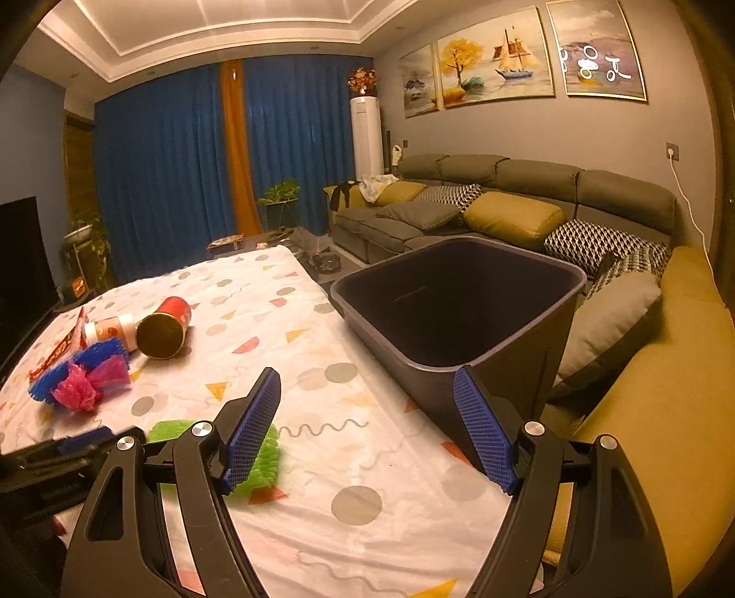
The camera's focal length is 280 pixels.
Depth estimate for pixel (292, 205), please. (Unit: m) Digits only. 1.372
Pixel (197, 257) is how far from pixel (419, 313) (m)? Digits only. 3.258
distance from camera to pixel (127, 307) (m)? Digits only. 0.450
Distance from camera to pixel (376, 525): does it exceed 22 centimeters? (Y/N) N
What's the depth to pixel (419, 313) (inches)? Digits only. 16.4
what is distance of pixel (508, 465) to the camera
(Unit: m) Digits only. 0.062
